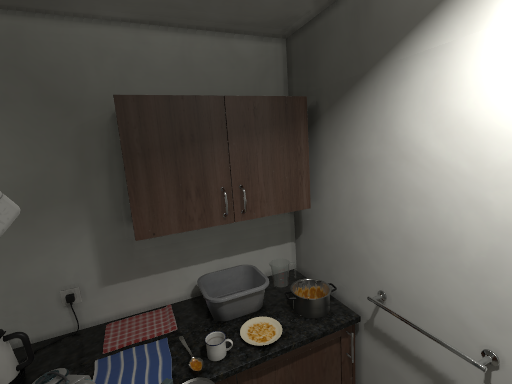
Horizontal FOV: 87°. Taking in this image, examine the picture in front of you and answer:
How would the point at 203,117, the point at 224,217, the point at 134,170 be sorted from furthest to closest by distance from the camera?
the point at 224,217
the point at 203,117
the point at 134,170

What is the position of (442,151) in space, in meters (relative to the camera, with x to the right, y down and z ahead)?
(0.627, -0.136, 0.905)

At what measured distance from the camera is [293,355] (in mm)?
1251

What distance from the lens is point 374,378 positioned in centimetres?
134.5

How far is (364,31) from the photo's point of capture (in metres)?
1.127

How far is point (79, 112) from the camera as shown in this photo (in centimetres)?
128.0

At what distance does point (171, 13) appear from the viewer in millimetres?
1259

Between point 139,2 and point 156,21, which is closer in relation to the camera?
point 139,2

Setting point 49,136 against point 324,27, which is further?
point 324,27

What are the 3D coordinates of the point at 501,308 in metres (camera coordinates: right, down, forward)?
(0.739, 0.350, 0.810)

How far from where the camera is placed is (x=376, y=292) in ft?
4.126

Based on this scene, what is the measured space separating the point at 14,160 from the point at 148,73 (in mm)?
727

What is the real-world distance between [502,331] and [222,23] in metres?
1.693

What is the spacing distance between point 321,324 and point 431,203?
75.9 cm

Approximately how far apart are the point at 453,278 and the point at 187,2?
1.512m

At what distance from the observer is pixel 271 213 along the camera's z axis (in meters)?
1.396

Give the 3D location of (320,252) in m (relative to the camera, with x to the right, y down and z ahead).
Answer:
(0.389, 0.365, 1.625)

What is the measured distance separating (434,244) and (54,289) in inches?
67.09

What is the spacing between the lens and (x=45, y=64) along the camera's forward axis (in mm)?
1206

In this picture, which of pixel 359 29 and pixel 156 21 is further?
pixel 156 21

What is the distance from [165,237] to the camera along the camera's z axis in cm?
151.8

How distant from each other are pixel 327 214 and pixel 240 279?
2.177 ft

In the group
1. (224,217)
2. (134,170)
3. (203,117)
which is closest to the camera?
(134,170)
